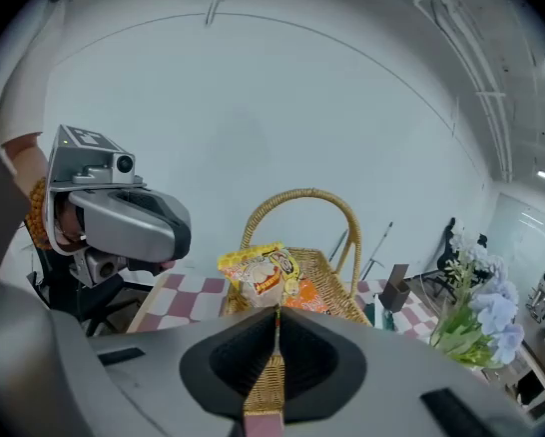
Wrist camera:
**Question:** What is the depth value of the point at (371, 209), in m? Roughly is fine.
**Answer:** 1.08 m

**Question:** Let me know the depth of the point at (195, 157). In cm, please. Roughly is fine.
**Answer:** 79 cm

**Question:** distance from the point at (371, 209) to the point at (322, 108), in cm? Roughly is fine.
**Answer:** 83 cm

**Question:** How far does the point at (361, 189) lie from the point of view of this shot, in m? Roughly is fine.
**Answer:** 1.01 m

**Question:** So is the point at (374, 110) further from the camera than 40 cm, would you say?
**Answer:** yes

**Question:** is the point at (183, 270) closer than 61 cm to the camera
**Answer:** no

